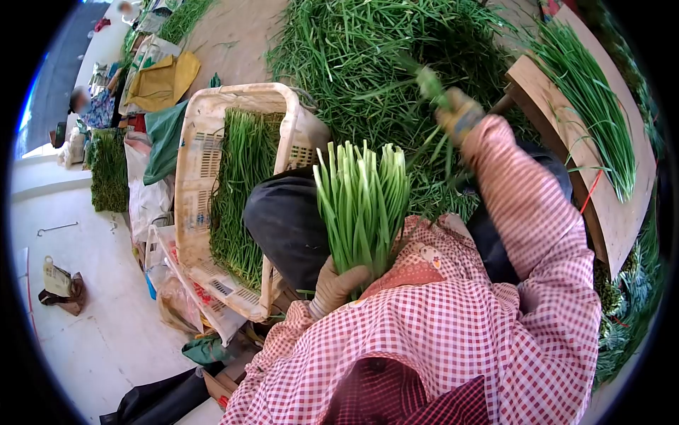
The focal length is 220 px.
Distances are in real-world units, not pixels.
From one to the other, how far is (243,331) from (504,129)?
1340mm

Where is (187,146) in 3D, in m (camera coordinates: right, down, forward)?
(-0.547, -0.217, 0.605)

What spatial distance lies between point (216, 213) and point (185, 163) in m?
0.259

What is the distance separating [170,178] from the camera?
3.339 ft

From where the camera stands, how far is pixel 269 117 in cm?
65.7

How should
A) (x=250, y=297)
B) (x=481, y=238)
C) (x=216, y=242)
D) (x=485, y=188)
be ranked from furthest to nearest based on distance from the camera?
(x=216, y=242), (x=250, y=297), (x=481, y=238), (x=485, y=188)

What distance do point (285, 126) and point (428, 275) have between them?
404 mm

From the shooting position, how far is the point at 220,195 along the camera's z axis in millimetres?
778

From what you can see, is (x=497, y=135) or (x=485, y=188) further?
(x=485, y=188)

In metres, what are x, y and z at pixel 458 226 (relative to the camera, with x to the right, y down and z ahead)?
(0.224, 0.035, 0.373)

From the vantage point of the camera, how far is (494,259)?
290 mm

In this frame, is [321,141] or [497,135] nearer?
[497,135]

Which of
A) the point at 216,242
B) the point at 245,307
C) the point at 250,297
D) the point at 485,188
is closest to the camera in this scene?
the point at 485,188

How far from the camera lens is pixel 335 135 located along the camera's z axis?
74.6cm

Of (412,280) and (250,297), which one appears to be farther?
(250,297)

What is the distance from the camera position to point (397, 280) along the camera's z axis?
0.978 ft

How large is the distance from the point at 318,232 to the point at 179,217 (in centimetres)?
63.3

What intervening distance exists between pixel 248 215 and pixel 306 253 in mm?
124

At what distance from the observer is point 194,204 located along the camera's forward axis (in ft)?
2.335

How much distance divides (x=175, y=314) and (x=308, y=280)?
0.864 meters

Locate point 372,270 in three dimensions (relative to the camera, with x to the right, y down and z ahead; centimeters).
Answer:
(4.5, 9.2, 30.6)

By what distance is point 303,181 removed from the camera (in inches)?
15.76

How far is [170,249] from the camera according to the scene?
0.751m
